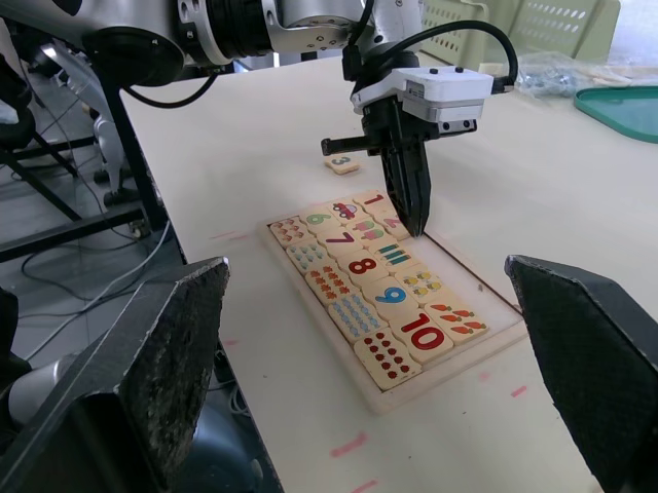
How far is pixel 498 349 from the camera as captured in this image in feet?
0.808

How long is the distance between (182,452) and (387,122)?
10.67 inches

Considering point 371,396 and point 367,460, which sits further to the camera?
point 371,396

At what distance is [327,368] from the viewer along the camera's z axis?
0.792ft

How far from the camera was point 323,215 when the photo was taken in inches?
14.18

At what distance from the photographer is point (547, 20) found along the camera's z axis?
2.465ft

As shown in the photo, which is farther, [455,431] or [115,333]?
[455,431]

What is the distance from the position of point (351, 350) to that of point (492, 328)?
9.5 centimetres

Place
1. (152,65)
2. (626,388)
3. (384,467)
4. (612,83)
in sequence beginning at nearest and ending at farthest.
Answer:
(626,388)
(384,467)
(152,65)
(612,83)

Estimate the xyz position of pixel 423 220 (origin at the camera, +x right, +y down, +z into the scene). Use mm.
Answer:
(78, -18, 325)

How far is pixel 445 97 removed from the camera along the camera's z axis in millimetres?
245

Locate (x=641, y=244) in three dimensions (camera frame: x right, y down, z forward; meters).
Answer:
(0.255, 0.002, 0.319)

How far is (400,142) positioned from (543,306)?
23.2 cm

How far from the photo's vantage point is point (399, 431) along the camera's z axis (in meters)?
0.209

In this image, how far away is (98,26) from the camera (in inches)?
10.62

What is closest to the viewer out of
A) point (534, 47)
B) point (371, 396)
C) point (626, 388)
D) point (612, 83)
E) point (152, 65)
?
point (626, 388)

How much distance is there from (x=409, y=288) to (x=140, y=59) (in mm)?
259

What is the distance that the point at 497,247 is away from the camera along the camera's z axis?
12.73 inches

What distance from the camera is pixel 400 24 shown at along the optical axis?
290 mm

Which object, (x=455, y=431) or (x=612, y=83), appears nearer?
(x=455, y=431)

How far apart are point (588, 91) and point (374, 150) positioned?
1.444 ft

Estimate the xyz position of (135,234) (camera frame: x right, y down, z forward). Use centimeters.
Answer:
(-72.9, -3.0, 151.0)
